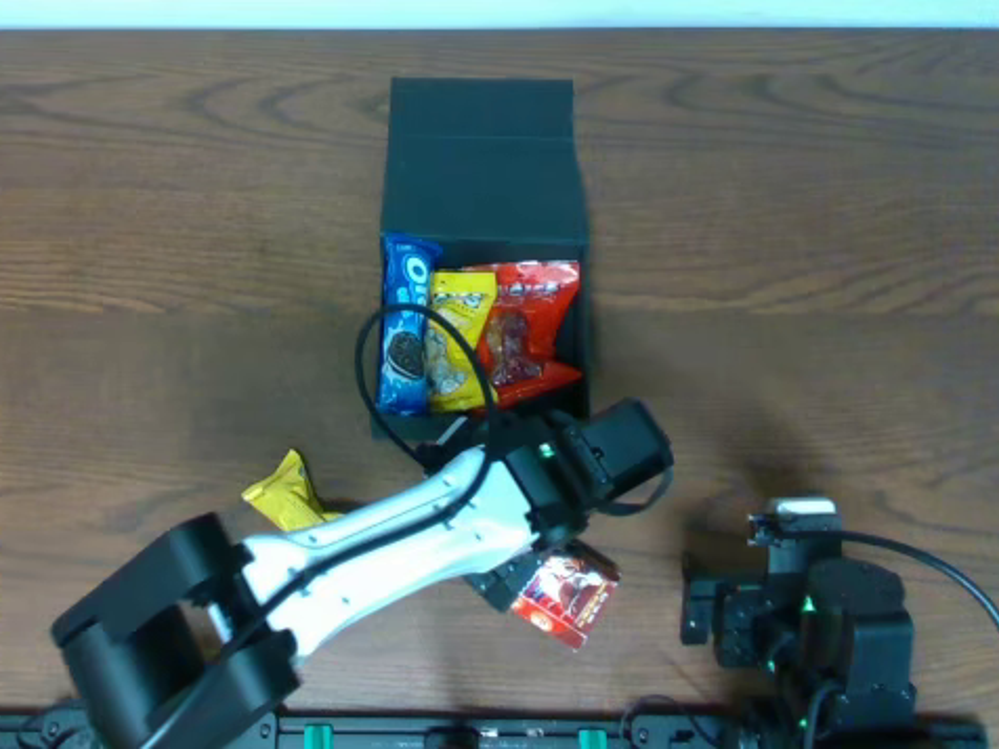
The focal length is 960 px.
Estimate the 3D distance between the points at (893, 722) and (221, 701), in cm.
42.0
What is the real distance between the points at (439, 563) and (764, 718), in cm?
33.7
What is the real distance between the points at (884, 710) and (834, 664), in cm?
3.8
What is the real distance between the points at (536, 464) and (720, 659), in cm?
27.4
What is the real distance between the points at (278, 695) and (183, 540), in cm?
8.2
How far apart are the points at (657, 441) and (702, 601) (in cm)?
17.4
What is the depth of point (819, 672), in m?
0.602
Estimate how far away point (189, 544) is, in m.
0.438
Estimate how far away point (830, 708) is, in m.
0.586
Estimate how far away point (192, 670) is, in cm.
47.2
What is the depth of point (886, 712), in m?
0.583
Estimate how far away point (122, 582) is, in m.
0.451
